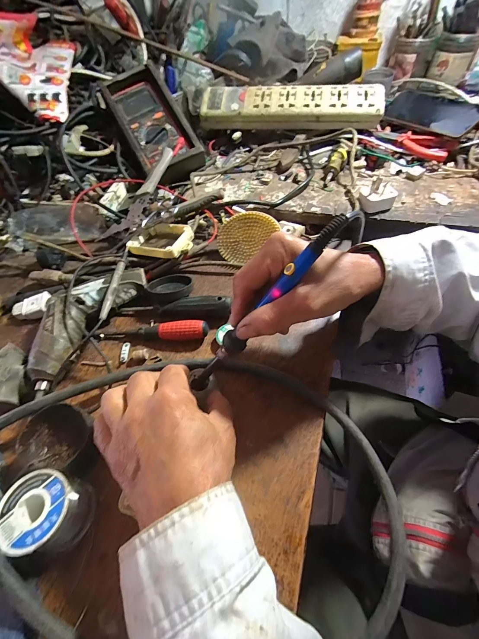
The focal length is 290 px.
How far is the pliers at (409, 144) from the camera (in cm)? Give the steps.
Edge pixels: (374, 133), (448, 155)
Real size parallel to the image plane ≈ 14.1 cm
Size in pixels = sqrt((448 - 374)^2 + (155 - 133)^2) = 77 px
Depth = focal length * real size / size in pixels = 290 * 14.1 / 77 = 53.1 cm
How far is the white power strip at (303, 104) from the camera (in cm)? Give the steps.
Edge pixels: (199, 109), (384, 106)
Real size parallel to the image plane ≈ 34.0 cm
Size in pixels = sqrt((384 - 199)^2 + (109 - 106)^2) = 185 px
Depth = focal length * real size / size in pixels = 290 * 34.0 / 185 = 53.3 cm
